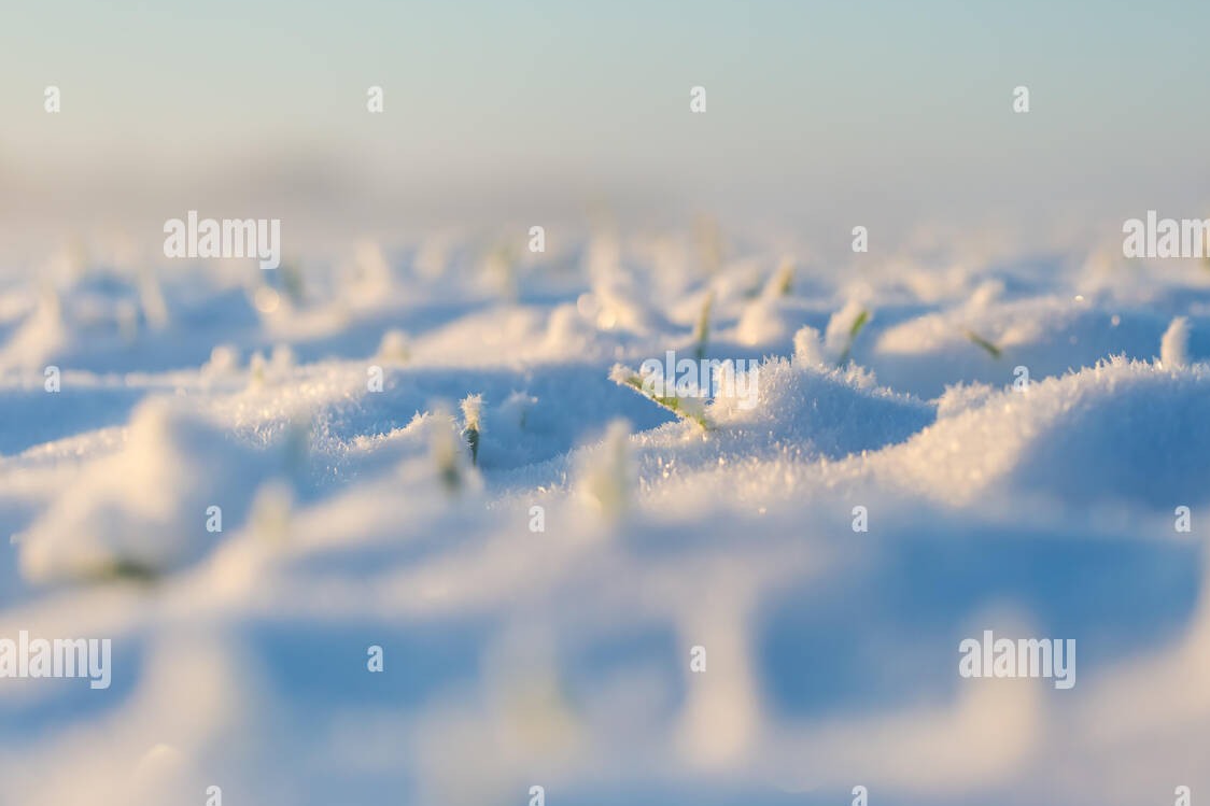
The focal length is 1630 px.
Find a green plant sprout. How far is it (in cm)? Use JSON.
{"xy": [662, 400], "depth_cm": 49.3}
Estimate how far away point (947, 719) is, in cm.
33.1
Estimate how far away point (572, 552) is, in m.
0.362
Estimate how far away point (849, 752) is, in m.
0.329
